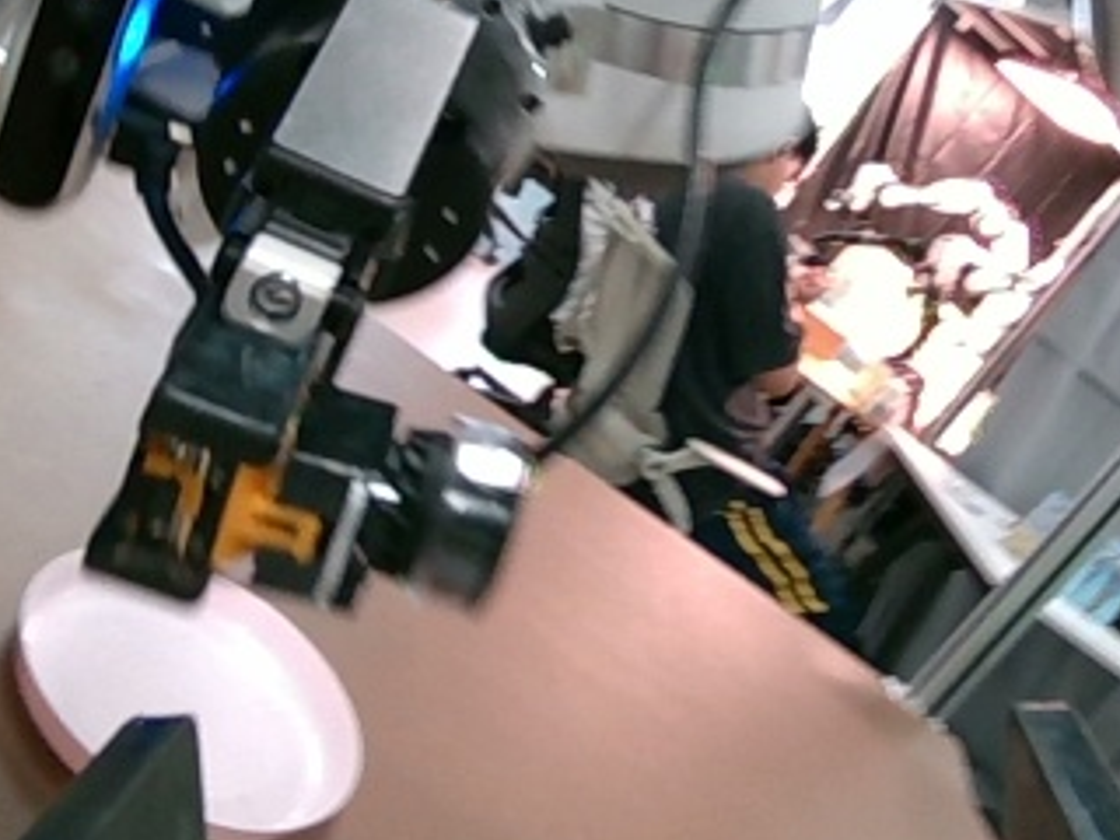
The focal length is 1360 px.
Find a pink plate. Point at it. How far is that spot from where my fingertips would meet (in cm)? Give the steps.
Where the fingertips would meet: pixel (615, 734), depth ≈ 16.4 cm
Pink plate: pixel (110, 652), depth ≈ 67.4 cm
Forward = object depth - fingertip depth = 67.4 - 16.4 = 51.0 cm
Right of the fingertips ≈ -28.5 cm
Down from the fingertips ≈ 15.3 cm
Distance = √(forward² + right² + down²) = √(51.0² + (-28.5)² + 15.3²) = 60.4 cm
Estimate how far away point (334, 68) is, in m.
0.34
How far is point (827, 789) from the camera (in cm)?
116.0
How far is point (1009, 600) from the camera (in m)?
1.53
